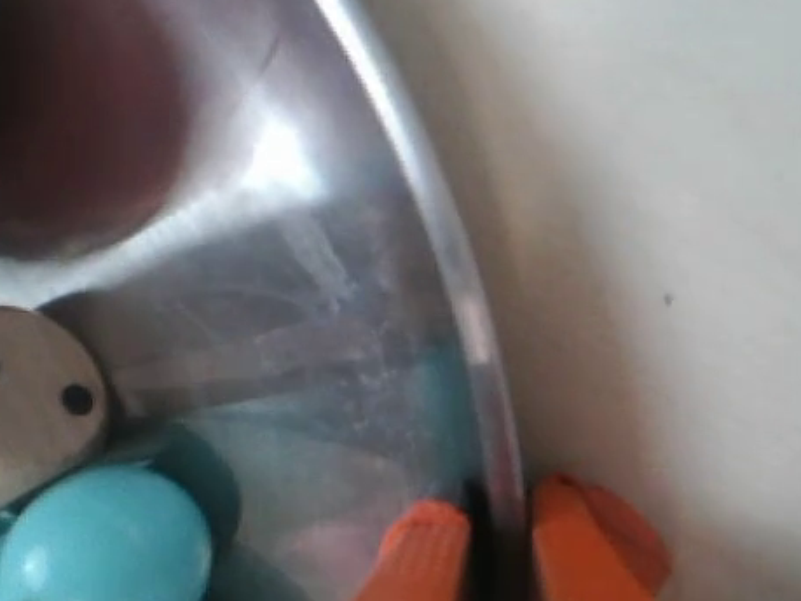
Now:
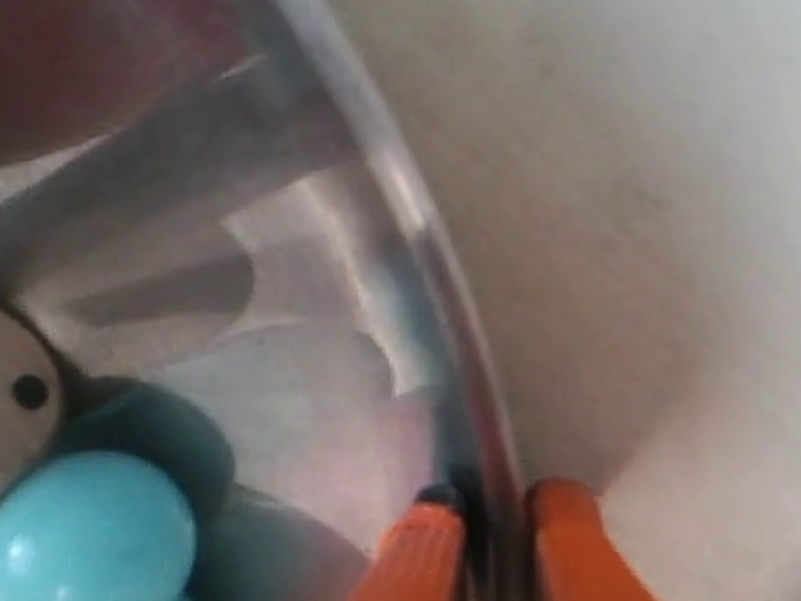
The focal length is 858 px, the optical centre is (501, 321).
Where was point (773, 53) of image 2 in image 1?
out of view
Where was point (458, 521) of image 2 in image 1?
on the gripper
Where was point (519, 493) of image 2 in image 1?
on the gripper
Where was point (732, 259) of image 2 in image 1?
out of view
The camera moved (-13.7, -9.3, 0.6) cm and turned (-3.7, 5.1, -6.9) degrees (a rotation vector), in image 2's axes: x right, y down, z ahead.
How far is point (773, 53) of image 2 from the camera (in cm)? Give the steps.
Match in image 1: out of view, so can't triangulate
Depth by eye: about 11.0 cm
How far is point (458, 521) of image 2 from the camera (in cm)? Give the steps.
Match in image 1: it moves with the camera, so can't triangulate
Depth by eye: about 10.2 cm
